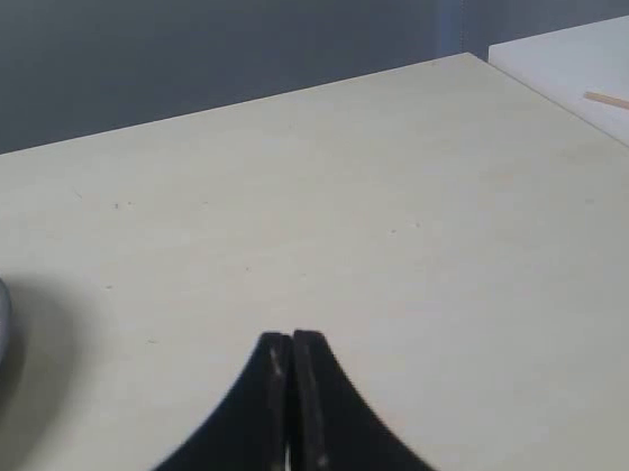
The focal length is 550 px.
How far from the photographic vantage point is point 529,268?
14.46 inches

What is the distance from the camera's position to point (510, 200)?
0.427 metres

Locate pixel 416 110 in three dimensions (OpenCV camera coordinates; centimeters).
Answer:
(10.3, -12.7, 56.2)

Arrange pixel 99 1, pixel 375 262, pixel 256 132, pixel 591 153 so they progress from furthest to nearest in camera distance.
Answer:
pixel 99 1 > pixel 256 132 > pixel 591 153 > pixel 375 262

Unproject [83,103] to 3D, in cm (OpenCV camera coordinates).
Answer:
(-30.0, -17.1, 71.1)

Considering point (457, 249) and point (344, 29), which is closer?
point (457, 249)

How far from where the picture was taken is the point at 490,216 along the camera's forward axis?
413mm

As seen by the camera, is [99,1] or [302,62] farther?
[302,62]

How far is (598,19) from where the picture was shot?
0.800 m

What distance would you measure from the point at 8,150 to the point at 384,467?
0.766 meters

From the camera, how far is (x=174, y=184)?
509 mm

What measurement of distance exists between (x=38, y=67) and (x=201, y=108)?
0.206 meters

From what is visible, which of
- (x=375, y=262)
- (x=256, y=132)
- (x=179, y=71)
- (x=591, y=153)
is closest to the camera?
(x=375, y=262)

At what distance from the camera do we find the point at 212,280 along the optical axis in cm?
39.5

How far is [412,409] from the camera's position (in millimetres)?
296

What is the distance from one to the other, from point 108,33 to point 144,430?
21.51 inches

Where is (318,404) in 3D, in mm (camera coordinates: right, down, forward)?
(1, 26, 87)

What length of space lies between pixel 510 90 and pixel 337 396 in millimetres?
546

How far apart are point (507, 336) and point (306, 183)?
0.725ft

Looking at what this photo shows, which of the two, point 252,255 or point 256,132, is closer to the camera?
point 252,255

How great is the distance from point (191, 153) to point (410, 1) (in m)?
0.441

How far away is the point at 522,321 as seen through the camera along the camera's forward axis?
334mm

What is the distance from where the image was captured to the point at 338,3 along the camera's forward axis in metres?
0.766
